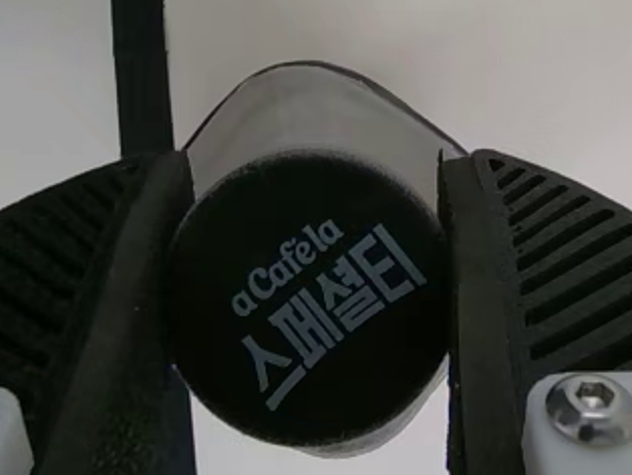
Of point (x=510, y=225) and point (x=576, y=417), point (x=576, y=417) is higher.
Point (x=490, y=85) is 0.000 m above the work surface.
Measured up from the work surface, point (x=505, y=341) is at 0.203 m.
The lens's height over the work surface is 0.282 m.
